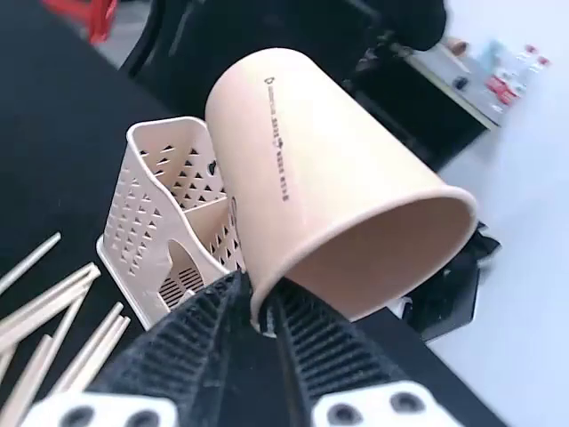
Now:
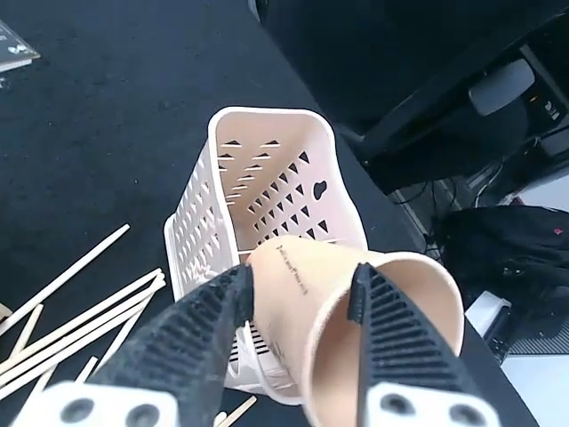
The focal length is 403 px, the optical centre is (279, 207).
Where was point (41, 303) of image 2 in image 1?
out of view
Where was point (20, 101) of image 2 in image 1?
out of view
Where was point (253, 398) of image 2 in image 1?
hidden
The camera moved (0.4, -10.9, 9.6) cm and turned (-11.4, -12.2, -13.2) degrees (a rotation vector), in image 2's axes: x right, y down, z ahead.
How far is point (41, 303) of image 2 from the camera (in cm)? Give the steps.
In image 1: out of view, so can't triangulate
Depth by eye ≈ 28.5 cm
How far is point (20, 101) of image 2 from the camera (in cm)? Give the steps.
In image 1: out of view, so can't triangulate
Depth by eye ≈ 32.4 cm
